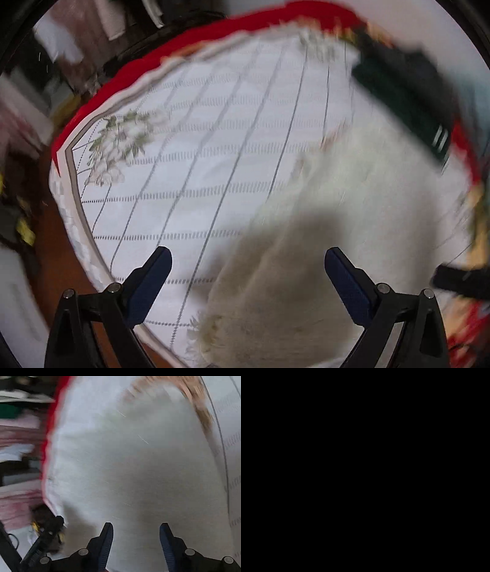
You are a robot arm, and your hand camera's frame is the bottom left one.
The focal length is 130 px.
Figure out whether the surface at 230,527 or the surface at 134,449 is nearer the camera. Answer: Going with the surface at 230,527.
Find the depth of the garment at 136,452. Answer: Estimated at 22.1 centimeters.
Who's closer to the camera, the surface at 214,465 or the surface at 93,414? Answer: The surface at 214,465, it seems.
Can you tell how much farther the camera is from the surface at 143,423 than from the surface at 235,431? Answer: Just about 9.7 centimeters.
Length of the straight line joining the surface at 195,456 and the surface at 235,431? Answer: Around 7.1 centimeters, point to point.
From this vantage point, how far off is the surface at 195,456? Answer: Depth: 16.1 centimeters.
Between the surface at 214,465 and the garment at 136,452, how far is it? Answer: Somewhere around 12.4 centimeters.
